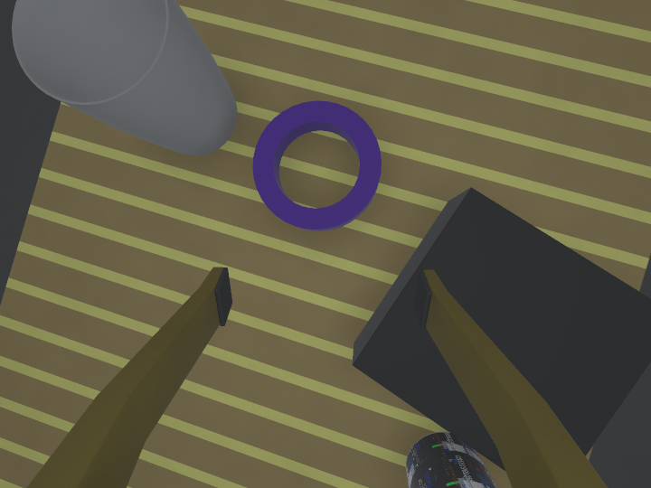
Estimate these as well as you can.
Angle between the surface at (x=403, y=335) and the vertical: 90 degrees
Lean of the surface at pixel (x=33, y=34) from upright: 0 degrees
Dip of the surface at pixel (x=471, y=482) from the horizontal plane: 90 degrees
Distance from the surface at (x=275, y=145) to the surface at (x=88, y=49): 153 millimeters
